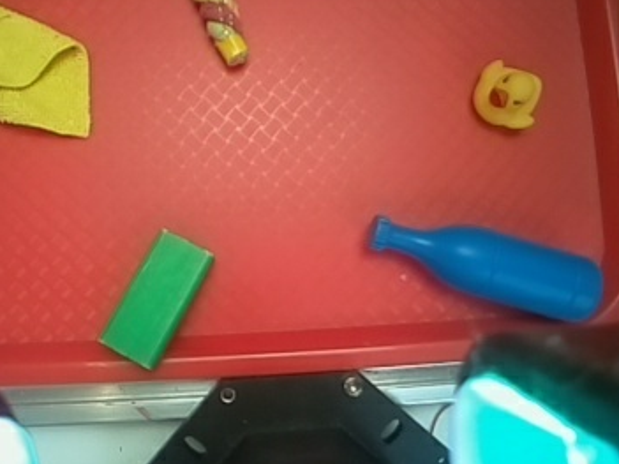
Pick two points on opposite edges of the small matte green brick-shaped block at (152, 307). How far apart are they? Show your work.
Actual size ≈ 6.1 cm
Endpoints: (126, 356), (189, 240)
Size in pixels = √((189 − 126)² + (356 − 240)²) = 132 px
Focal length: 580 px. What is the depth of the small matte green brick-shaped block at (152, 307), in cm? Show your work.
Depth = focal length × actual size / size in pixels = 580 × 6.1 / 132 = 26.8 cm
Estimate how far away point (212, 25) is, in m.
0.304
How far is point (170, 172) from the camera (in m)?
0.304
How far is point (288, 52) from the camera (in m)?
0.311
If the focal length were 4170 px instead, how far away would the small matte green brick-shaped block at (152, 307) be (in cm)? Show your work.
Depth = focal length × actual size / size in pixels = 4170 × 6.1 / 132 = 192.7 cm
